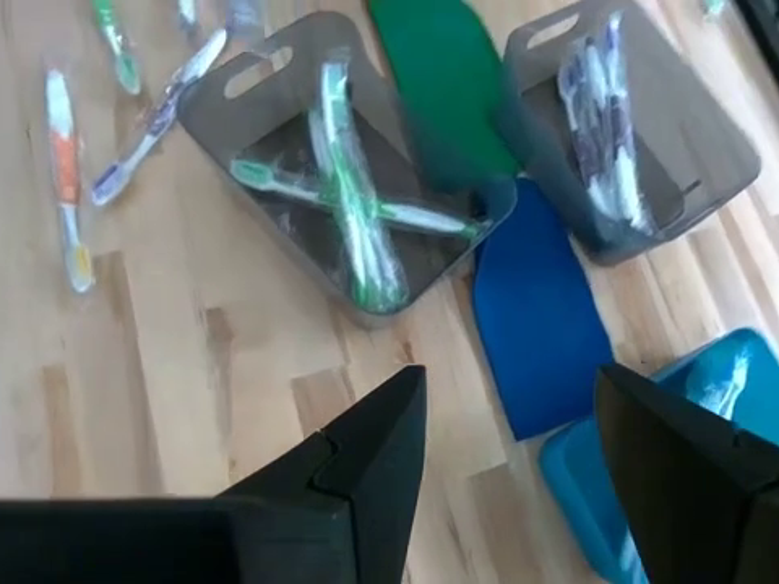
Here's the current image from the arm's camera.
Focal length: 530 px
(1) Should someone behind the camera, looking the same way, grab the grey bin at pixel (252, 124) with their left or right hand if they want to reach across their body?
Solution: right
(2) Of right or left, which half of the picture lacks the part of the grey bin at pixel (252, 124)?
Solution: right
